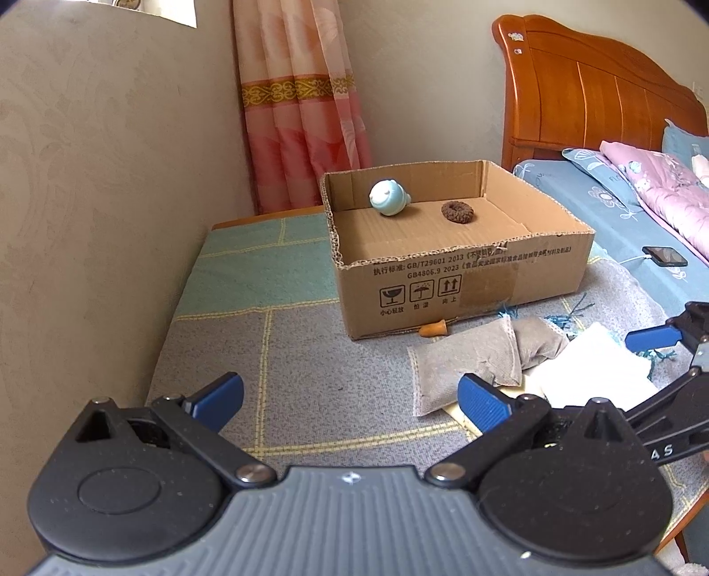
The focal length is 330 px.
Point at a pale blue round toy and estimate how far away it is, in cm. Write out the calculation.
Position in the image: (389, 198)
Edge pixels: (374, 184), (401, 211)
Apparent size = √((401 - 374)² + (211 - 184)²) = 38 px
True size ≈ 5.0 cm
Depth = focal length · true size / apparent size = 330 · 5.0 / 38 = 43.4 cm
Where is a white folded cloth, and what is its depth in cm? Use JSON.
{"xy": [594, 368], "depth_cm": 20.6}
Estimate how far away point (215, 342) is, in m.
0.292
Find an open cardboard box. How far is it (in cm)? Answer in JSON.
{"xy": [465, 284], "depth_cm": 26.1}
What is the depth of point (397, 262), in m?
0.236
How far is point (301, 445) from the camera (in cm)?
21.1
